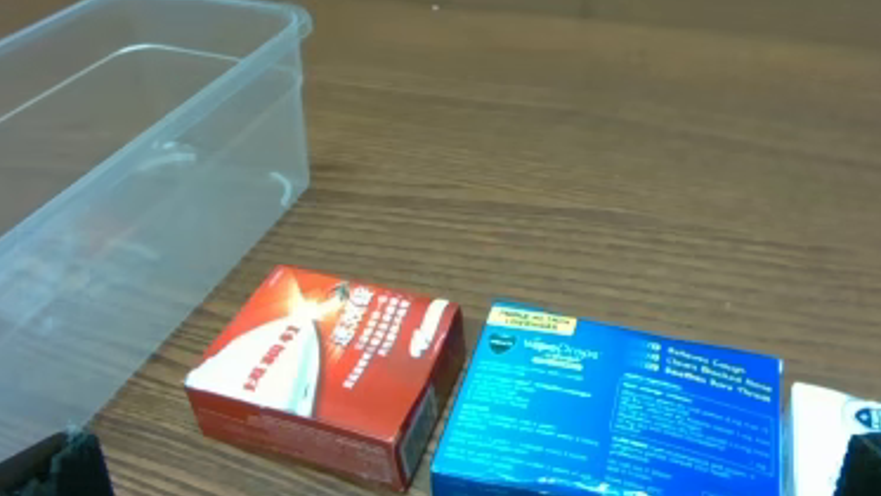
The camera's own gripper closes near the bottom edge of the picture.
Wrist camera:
How far apart sideways are the gripper tips and the red box seen at <317, 386>, and in what direction (mm)? -> Left: 53 mm
Quick one: fingertip distance to the blue box seen at <612, 449> (mm)? -> ~173 mm
How far should I advance the hand so its fingertips are level with the red box seen at <317, 386> (mm)? -> ~153 mm
